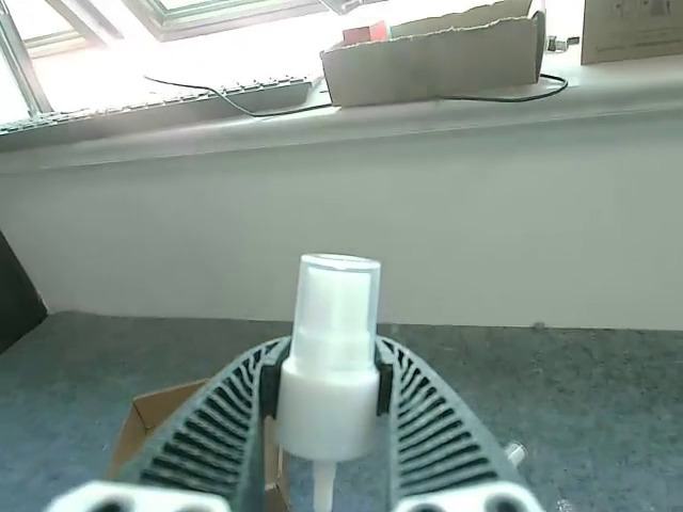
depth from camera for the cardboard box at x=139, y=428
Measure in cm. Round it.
around 49 cm
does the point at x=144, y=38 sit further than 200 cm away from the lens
no
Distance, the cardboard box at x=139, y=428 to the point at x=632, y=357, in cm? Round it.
around 49 cm
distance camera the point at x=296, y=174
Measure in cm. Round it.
around 51 cm
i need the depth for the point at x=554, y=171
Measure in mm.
around 435 mm
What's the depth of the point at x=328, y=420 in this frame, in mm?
around 111 mm
